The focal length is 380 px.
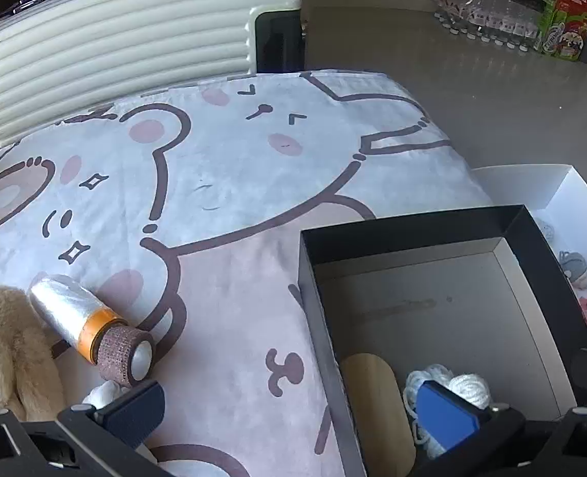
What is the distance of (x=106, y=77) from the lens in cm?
45.4

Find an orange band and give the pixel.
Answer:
(96, 333)

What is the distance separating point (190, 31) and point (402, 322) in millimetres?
439

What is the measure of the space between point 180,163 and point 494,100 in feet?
2.838

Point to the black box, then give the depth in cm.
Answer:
(409, 229), 28.5 cm

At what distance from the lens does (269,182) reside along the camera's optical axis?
15.19 inches

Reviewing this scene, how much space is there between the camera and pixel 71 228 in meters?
0.354

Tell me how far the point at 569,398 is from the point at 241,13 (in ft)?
1.832

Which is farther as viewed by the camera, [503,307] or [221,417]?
[503,307]

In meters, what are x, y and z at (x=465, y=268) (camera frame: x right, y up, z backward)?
(0.157, -0.024, -0.324)

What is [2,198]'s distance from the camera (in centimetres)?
39.4

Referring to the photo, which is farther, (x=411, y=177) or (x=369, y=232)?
(x=411, y=177)

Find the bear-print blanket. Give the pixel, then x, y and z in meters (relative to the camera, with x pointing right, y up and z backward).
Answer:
[240, 188], at (-0.053, 0.051, -0.380)

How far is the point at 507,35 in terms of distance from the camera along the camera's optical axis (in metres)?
1.122

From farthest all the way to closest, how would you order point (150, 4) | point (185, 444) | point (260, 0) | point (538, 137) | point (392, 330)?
1. point (538, 137)
2. point (260, 0)
3. point (150, 4)
4. point (392, 330)
5. point (185, 444)

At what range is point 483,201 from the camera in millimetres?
389

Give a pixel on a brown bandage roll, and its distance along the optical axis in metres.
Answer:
(128, 357), 0.231 metres

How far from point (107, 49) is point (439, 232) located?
460 millimetres

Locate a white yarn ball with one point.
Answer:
[471,385]

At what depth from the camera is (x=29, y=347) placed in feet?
0.758

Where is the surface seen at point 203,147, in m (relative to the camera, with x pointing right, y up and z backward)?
(-0.102, 0.106, -0.424)

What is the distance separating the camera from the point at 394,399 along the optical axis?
0.232 meters
